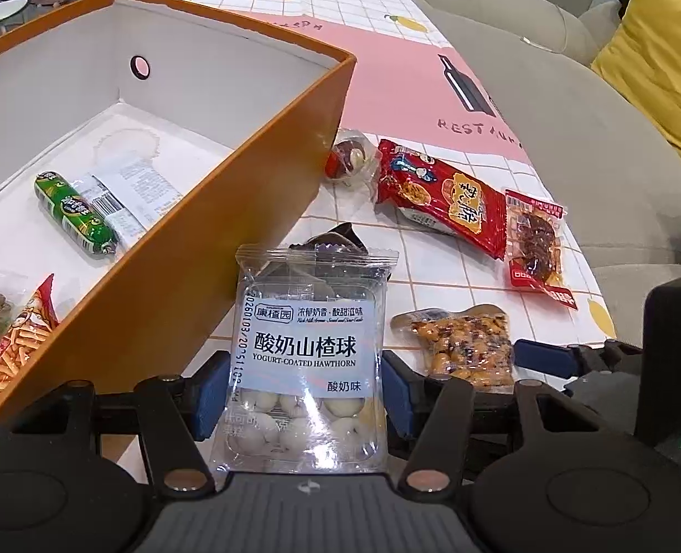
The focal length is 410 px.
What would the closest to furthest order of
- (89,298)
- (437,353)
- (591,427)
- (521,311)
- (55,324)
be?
1. (591,427)
2. (89,298)
3. (55,324)
4. (437,353)
5. (521,311)

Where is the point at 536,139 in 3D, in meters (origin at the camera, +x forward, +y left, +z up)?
(0.481, -0.262, 0.176)

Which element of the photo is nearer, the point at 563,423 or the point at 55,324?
the point at 563,423

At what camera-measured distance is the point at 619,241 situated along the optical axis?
41.8cm

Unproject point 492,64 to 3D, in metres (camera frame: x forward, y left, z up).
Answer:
(0.603, -0.264, 0.355)

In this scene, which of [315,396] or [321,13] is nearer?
[315,396]

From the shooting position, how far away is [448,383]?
0.100m

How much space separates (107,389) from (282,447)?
0.210 feet

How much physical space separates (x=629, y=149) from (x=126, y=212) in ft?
2.470

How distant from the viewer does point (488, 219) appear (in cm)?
31.0

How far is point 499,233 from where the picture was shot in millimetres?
307

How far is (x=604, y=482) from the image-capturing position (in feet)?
0.176

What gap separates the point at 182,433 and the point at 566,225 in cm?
41.5

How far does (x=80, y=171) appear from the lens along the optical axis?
10.16 inches

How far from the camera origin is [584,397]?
0.150 m

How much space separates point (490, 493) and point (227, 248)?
148mm

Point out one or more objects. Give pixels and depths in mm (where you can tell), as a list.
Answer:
- yellow cushion [666, 69]
- orange box [196, 246]: 143 mm
- clear yogurt-coated hawthorn pack [307, 352]
- beige sofa [583, 124]: 565 mm
- red crisp bag [13, 357]: 134 mm
- green sausage [77, 213]: 215 mm

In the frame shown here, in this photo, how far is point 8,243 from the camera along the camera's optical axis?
20.9cm
